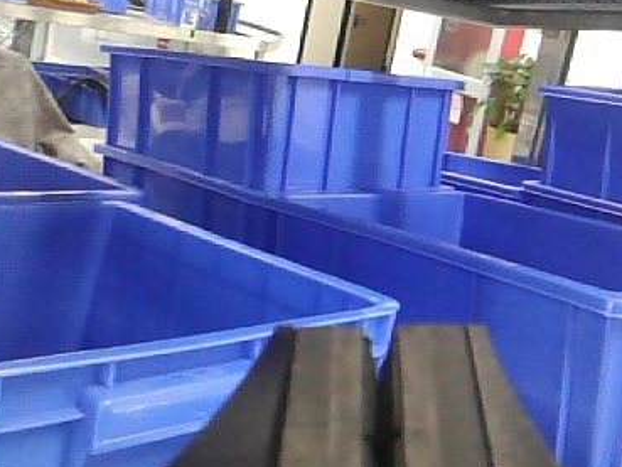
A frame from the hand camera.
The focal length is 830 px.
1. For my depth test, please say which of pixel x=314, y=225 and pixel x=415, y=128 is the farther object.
Pixel x=415, y=128
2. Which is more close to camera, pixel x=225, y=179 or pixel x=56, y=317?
Pixel x=56, y=317
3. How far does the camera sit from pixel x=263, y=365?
0.11 m
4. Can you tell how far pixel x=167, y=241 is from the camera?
0.68 m
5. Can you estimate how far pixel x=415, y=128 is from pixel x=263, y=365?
1.00 m
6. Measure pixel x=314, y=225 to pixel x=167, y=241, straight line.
0.22 m
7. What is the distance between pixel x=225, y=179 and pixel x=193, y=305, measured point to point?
0.39 m
